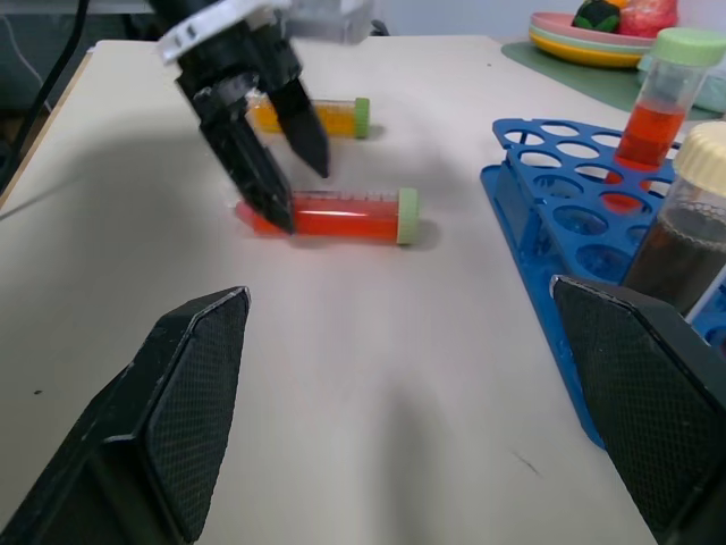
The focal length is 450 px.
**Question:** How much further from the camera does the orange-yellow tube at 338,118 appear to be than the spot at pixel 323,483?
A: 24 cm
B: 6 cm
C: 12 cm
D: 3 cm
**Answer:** A

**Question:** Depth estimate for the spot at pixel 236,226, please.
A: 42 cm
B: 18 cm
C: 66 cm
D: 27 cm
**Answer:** D

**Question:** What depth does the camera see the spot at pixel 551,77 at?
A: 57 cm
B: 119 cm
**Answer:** A

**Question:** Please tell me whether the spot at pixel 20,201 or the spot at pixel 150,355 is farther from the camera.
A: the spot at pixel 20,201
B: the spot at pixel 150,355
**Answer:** A

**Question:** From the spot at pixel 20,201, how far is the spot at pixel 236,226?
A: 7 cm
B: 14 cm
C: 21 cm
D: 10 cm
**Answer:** B

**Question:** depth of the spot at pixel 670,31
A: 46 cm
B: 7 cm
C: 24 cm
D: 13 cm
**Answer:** C

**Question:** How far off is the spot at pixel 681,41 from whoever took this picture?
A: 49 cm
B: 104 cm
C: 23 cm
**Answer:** C

